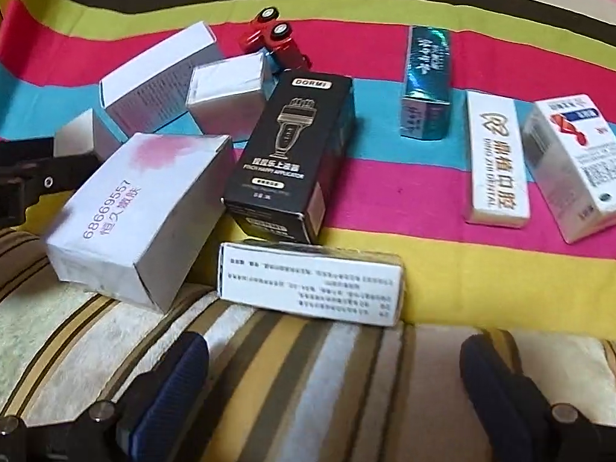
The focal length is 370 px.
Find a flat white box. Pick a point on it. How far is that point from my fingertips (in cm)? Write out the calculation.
Where the fingertips would meet: pixel (338, 337), depth ≈ 12.9 cm
Flat white box: pixel (310, 281), depth ≈ 13.9 cm
Forward = object depth - fingertip depth = 13.9 - 12.9 = 1.0 cm
Right of the fingertips ≈ -1.0 cm
Down from the fingertips ≈ -1.9 cm
Total distance = sqrt(forward^2 + right^2 + down^2) = sqrt(1.0^2 + (-1.0)^2 + (-1.9)^2) = 2.4 cm
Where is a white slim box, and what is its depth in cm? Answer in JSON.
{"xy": [495, 156], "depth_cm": 17.6}
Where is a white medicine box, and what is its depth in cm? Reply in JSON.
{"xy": [583, 162], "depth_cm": 14.5}
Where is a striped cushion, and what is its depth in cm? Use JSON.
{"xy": [330, 431], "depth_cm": 10.1}
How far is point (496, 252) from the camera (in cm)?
17.3
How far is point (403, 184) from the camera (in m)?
0.193
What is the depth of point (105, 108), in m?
0.189
